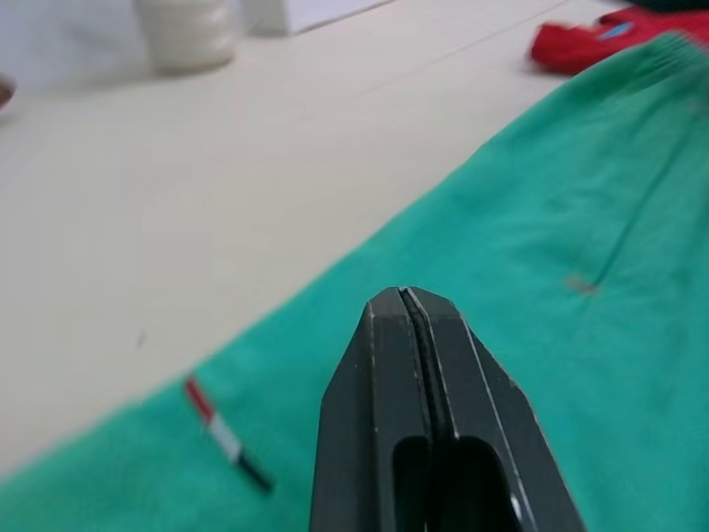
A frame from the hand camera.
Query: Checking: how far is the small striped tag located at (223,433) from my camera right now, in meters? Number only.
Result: 0.101
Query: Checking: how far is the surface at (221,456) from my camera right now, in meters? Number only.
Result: 0.098
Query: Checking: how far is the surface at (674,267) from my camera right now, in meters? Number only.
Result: 0.145
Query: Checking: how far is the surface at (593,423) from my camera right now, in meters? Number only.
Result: 0.102
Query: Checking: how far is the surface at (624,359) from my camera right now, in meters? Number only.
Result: 0.118
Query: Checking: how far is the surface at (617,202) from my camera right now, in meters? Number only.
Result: 0.176
